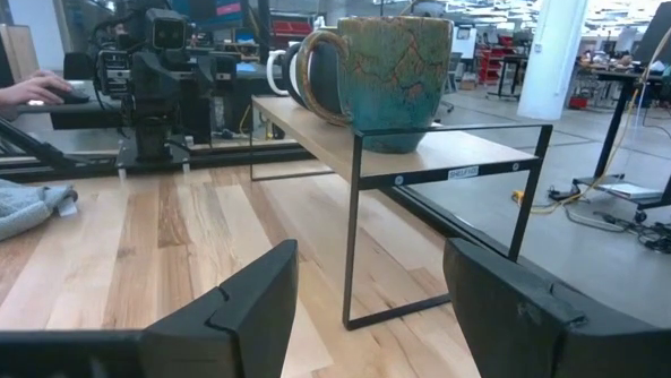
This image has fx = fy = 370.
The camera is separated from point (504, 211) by 2.6 m.
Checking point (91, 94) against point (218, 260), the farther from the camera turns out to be point (91, 94).
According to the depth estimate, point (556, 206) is 2.7 m from the camera.
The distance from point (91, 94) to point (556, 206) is 2.9 m.
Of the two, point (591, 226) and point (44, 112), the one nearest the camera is point (44, 112).
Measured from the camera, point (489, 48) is 5.1 m away.
